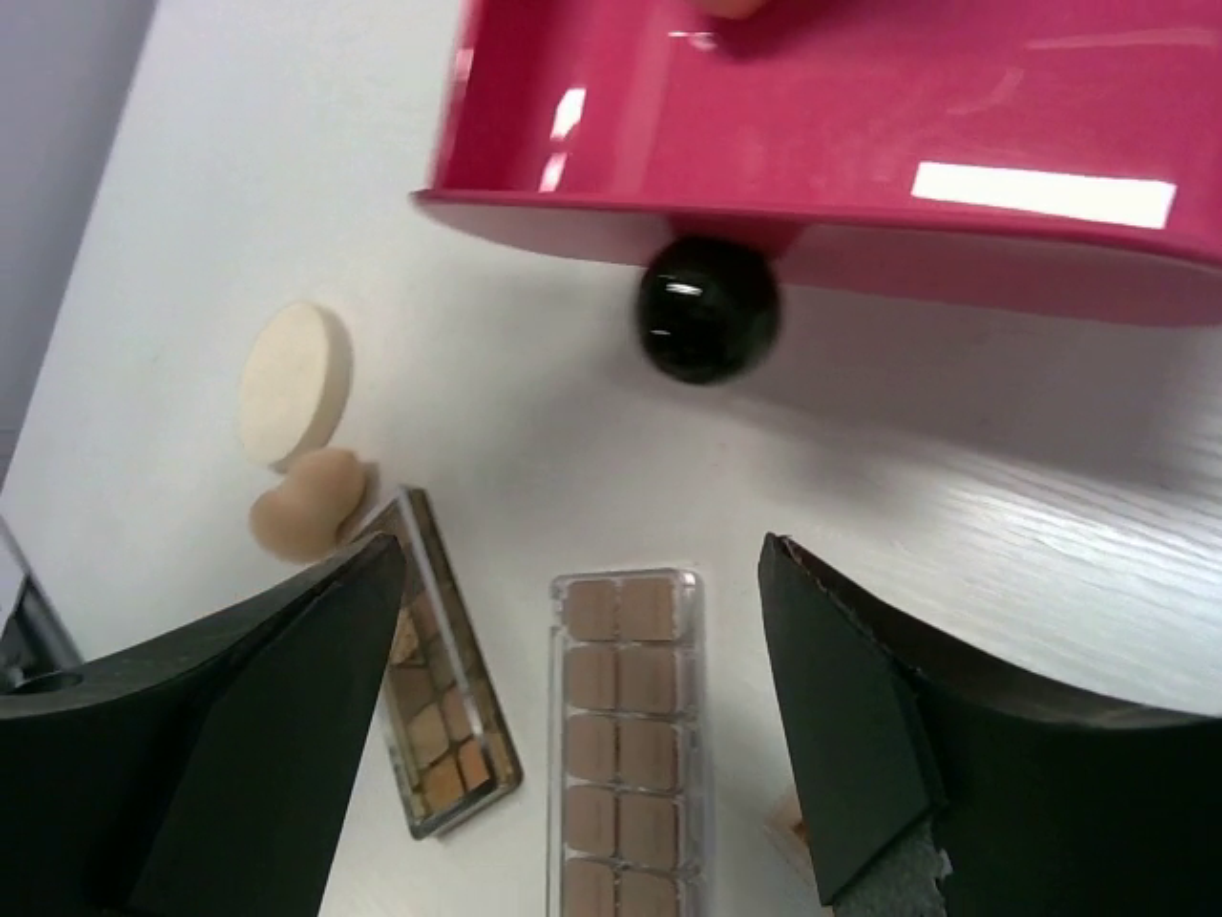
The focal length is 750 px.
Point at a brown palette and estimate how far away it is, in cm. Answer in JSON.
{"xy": [451, 749], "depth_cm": 27.4}
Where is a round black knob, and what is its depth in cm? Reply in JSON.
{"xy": [707, 300], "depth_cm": 14.1}
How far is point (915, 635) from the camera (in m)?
0.09
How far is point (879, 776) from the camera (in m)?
0.09
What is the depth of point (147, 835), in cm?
6.9
